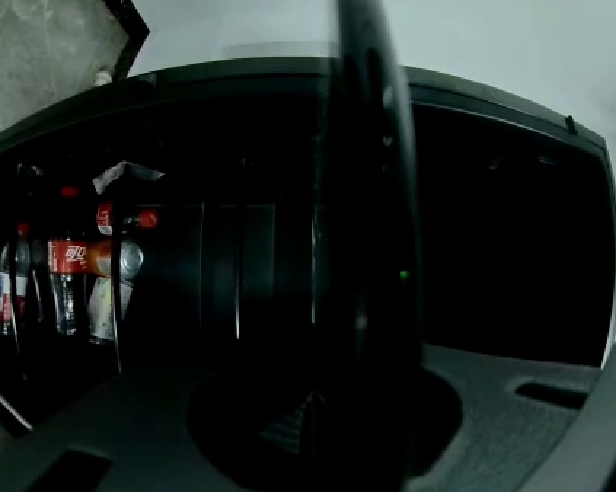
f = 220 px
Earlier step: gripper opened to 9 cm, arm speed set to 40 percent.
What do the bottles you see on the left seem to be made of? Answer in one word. Plastic
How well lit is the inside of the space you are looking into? Very dimly lit
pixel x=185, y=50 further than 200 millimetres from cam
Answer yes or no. yes
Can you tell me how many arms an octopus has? Eight arms
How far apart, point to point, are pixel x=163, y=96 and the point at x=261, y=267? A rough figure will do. 315 millimetres
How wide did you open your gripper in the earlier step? 9 cm
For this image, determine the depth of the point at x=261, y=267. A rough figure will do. 399 millimetres
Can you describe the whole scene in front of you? You are looking into a dark space with a curved rim, with a tall black shape running down the middle. On the left there are several drink bottles, some with red caps and labels, along with other small packages. The right side is mostly dark, and a pale surface shows beyond the rim at the top.
